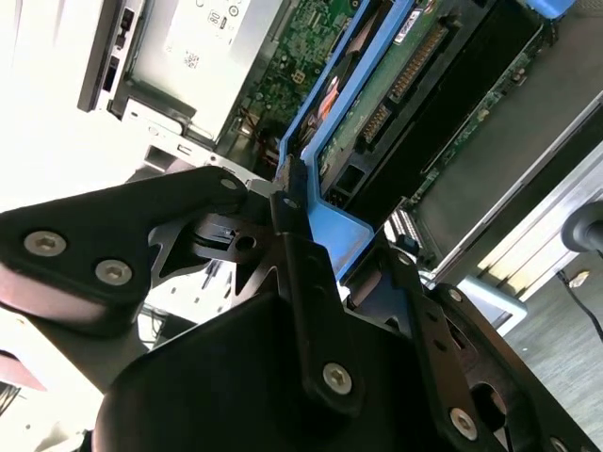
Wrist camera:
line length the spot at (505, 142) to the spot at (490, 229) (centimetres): 10
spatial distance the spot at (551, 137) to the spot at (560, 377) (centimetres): 219
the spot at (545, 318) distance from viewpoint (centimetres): 173
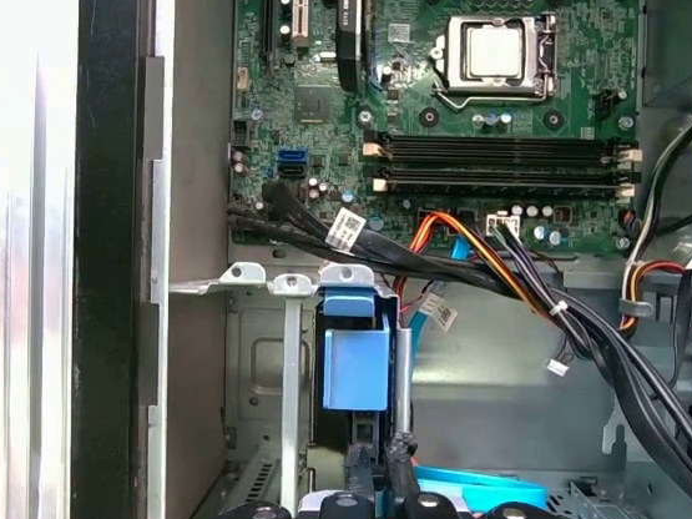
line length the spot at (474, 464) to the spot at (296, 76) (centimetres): 27
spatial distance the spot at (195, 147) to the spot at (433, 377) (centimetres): 20
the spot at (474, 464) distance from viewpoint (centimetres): 31
